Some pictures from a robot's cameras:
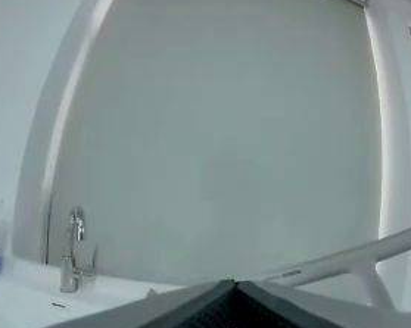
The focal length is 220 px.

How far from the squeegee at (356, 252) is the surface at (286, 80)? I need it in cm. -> Just about 94.9 cm.
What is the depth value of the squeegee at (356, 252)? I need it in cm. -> Roughly 16.8 cm.
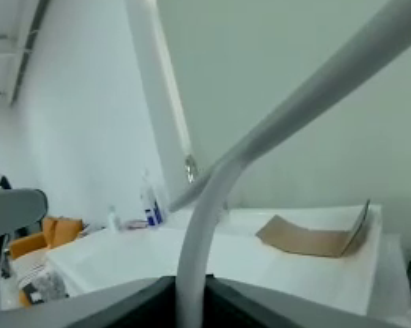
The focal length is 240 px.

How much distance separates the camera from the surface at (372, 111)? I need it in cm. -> Looks like 60.2 cm.
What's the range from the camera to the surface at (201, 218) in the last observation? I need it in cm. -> 10.5 cm.
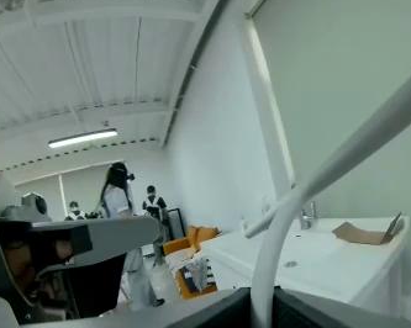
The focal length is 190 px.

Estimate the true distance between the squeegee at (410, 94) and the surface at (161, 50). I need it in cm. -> It comes to 260.7 cm.
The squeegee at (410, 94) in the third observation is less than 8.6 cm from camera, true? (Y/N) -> Y.
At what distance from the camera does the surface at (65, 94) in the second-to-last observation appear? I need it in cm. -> It's 161.3 cm away.
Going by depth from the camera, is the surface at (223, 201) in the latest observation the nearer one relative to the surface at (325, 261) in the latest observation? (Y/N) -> N.
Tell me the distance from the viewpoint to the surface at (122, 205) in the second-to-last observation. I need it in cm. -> I'd estimate 131.8 cm.
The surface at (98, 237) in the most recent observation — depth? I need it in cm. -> Approximately 13.5 cm.
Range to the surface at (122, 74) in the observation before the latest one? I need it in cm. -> The camera is 105.5 cm from the surface at (122, 74) in the observation before the latest one.
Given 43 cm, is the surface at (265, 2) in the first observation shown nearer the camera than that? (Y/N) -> N.
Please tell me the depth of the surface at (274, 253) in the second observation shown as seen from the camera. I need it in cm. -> Roughly 53.3 cm from the viewpoint.
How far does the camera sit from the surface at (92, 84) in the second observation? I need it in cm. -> That's 127.6 cm.
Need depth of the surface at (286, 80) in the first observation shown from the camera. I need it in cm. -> The camera is 95.5 cm from the surface at (286, 80) in the first observation shown.
